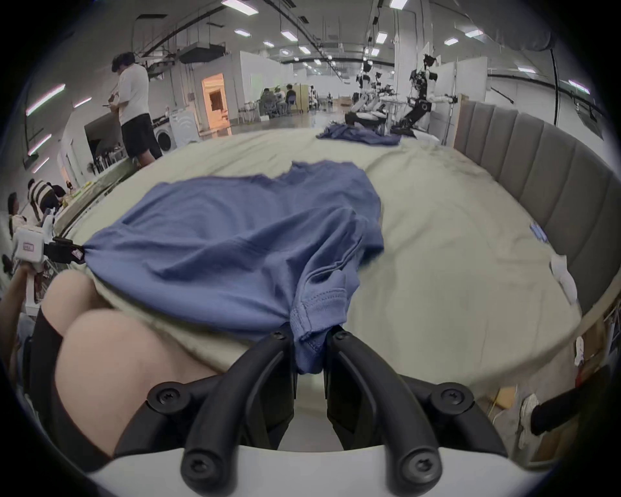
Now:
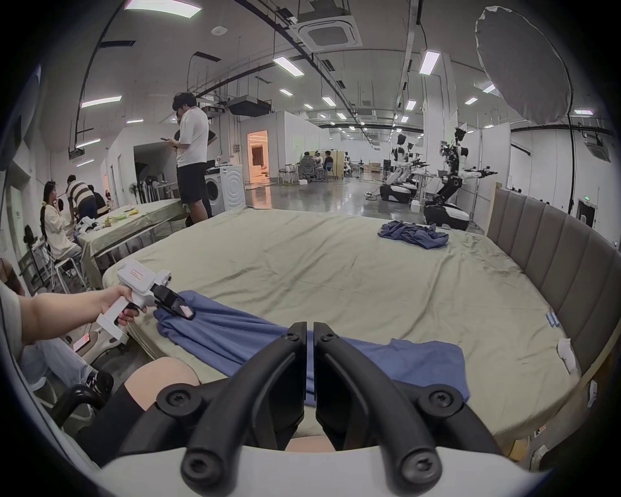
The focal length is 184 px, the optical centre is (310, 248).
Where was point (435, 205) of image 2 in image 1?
[402, 128]
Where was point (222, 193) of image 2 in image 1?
[174, 141]
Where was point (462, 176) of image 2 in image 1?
[431, 100]
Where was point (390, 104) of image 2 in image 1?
[360, 39]
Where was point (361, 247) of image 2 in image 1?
[290, 146]
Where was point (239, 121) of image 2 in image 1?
[191, 69]
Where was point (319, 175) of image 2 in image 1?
[281, 110]
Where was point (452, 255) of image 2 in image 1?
[403, 151]
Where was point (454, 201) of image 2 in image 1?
[426, 129]
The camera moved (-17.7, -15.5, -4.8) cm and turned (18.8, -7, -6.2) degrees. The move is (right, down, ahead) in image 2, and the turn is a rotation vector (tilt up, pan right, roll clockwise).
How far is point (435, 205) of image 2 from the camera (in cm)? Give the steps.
In image 1: (402, 128)
Lens distortion: too large to triangulate
Estimated depth: about 219.7 cm
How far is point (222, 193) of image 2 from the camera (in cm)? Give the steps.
In image 1: (174, 141)
Lens distortion: too large to triangulate
Estimated depth: about 271.3 cm
